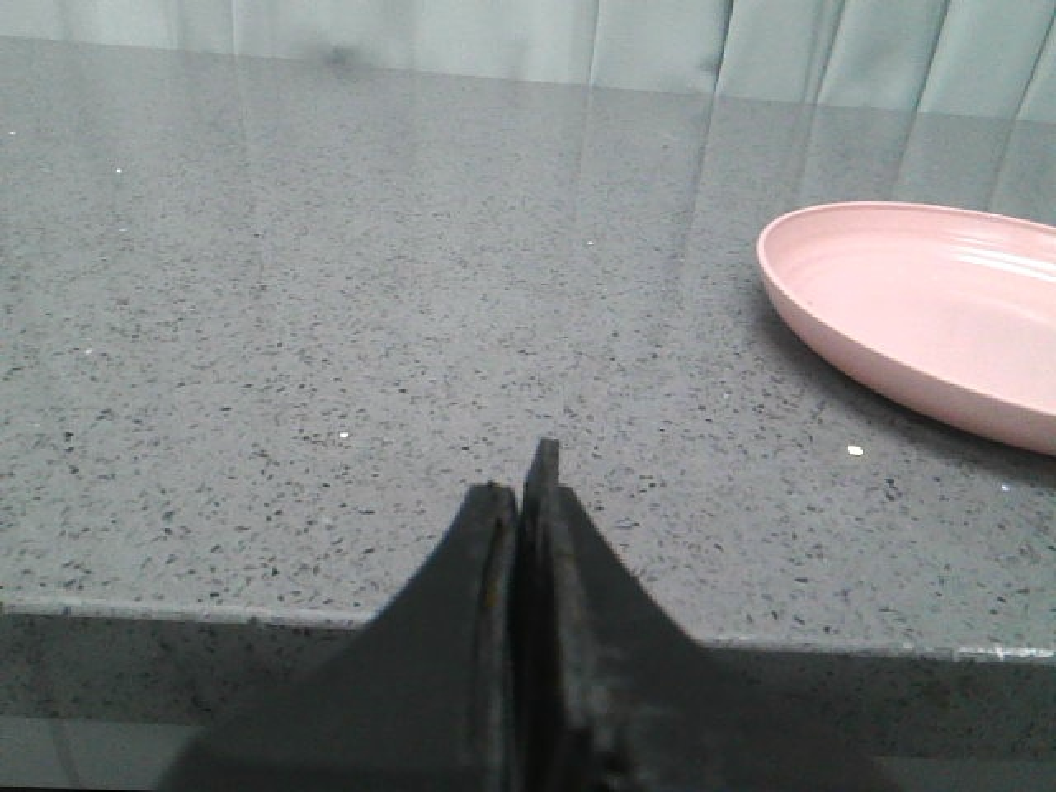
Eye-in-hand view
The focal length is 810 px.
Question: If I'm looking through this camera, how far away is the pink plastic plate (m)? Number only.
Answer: 0.351

